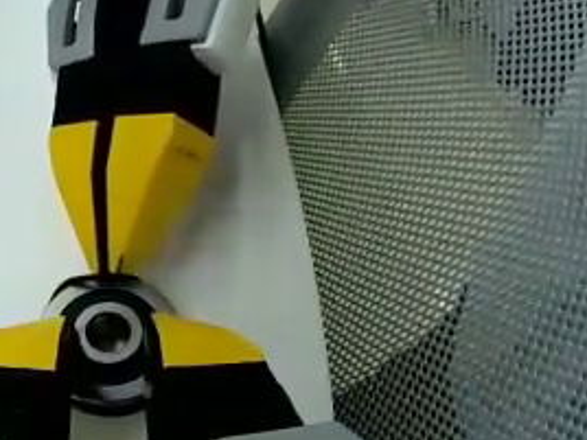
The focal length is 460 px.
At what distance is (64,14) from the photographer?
0.442 feet

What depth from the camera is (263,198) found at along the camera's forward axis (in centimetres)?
19.2

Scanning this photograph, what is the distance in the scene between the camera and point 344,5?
24.3cm

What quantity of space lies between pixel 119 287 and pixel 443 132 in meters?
0.14

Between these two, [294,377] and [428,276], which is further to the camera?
[428,276]

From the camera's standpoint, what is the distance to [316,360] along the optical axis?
0.16 metres

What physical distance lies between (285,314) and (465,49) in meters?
0.13

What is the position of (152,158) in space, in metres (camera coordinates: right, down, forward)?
(-0.037, -0.016, 0.118)

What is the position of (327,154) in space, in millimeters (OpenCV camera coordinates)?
(17, -32, 234)

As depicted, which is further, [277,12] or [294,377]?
[277,12]

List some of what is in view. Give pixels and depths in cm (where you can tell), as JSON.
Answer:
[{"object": "wheel", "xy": [106, 338], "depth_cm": 12.8}, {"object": "mesh chair", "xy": [555, 145]}]

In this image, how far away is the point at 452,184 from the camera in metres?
0.18

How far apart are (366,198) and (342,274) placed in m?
0.04

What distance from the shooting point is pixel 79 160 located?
12.6 centimetres

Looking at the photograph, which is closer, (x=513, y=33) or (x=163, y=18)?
(x=163, y=18)

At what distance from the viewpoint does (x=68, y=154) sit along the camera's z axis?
0.419 feet

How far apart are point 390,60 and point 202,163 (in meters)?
0.13

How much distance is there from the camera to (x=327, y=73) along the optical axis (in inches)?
9.82
